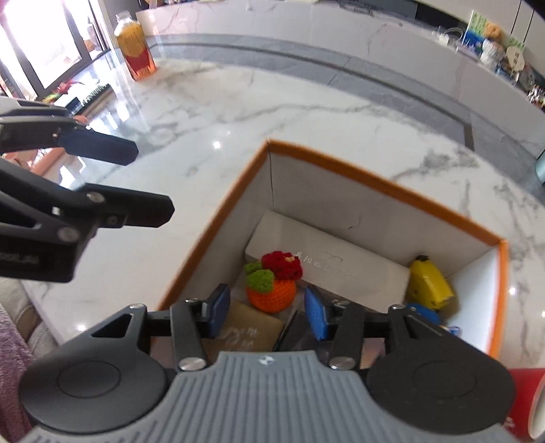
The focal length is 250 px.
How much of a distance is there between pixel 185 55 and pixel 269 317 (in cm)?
174.1

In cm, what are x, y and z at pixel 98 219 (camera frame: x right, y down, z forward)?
(-6.3, -0.4, 7.9)

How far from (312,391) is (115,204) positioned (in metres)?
0.093

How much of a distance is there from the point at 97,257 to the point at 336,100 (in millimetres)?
424

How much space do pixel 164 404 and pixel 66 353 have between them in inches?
1.40

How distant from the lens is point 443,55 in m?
0.865

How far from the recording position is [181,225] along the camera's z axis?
0.917 feet

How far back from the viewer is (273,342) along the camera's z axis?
0.593 ft

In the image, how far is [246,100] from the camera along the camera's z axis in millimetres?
382

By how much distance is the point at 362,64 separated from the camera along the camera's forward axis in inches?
45.82

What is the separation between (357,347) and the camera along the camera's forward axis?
0.063 metres

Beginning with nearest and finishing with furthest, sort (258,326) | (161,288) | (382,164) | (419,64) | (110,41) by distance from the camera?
(258,326) < (161,288) < (382,164) < (419,64) < (110,41)

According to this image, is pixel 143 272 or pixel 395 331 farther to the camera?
pixel 143 272

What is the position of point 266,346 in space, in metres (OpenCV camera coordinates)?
(-0.001, 0.088, 0.179)

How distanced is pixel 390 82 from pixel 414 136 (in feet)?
3.464

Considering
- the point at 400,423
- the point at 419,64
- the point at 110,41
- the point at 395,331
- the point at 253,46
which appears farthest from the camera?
the point at 110,41

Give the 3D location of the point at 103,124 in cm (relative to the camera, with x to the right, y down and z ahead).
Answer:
(-32.3, -20.5, 39.1)

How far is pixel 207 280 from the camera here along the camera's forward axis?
17.5 cm

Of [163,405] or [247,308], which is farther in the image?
[247,308]

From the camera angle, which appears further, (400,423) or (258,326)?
(258,326)

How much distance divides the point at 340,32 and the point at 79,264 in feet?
5.206

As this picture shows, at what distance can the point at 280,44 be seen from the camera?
1.303 meters

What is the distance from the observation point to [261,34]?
4.407 feet
